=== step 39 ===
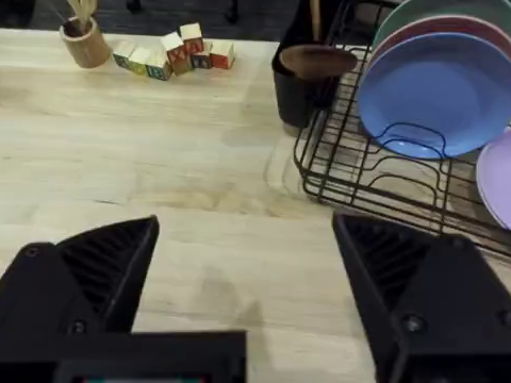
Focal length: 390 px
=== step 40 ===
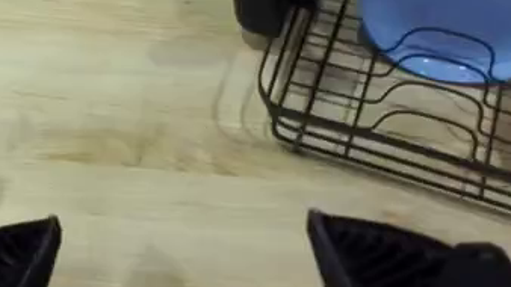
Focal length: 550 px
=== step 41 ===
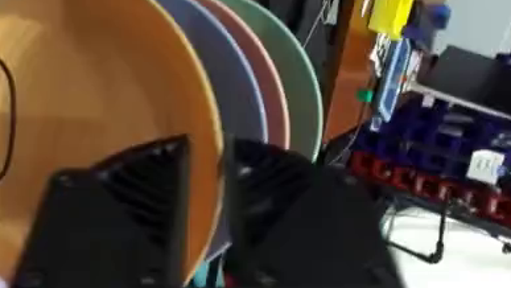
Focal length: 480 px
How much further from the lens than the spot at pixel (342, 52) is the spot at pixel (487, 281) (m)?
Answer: 1.02 m
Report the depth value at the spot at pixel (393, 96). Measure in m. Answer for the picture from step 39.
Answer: 0.51 m
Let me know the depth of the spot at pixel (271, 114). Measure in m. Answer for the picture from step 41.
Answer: 0.26 m
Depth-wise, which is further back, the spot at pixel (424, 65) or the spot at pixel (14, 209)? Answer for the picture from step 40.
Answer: The spot at pixel (424, 65)
